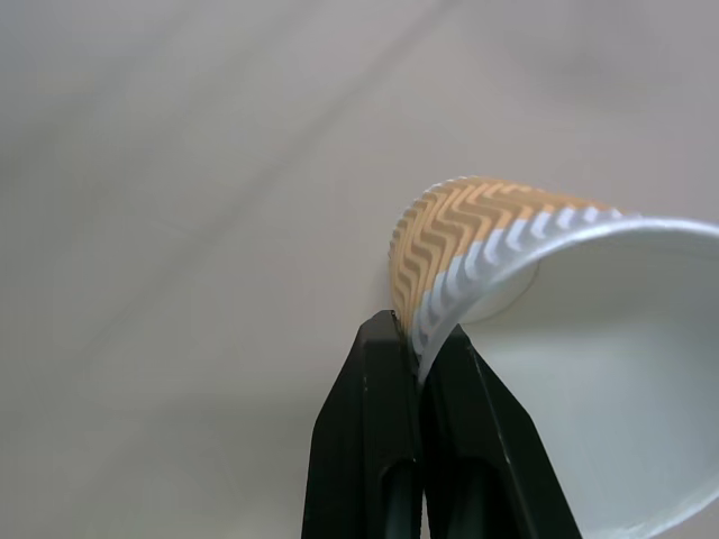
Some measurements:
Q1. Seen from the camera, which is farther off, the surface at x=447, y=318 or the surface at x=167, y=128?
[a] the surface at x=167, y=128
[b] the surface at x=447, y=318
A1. a

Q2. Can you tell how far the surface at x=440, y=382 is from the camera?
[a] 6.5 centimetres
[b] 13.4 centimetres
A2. a

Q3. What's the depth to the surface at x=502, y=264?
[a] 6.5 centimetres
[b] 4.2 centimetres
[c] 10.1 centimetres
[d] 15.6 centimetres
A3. a

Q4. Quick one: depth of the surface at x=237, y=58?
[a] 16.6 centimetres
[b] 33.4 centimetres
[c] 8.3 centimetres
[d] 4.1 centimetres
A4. a

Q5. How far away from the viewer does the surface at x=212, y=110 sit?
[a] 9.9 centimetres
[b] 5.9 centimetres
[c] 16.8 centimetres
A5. c

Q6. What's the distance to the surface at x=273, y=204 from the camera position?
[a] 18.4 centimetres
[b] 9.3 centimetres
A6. a

